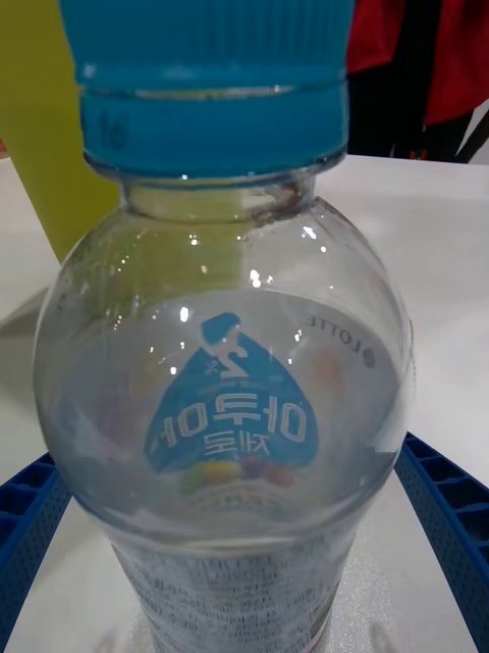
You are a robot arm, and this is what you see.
the spot at pixel (41, 306) distance from the spot at pixel (415, 360) (m):
0.327
the spot at pixel (440, 351) distance from viewpoint (m):
0.300
the spot at pixel (66, 137) camera depth (m):
0.231
measured depth of the spot at pixel (41, 306) (m):
0.371
estimated depth of the spot at pixel (460, 183) (m):
0.586
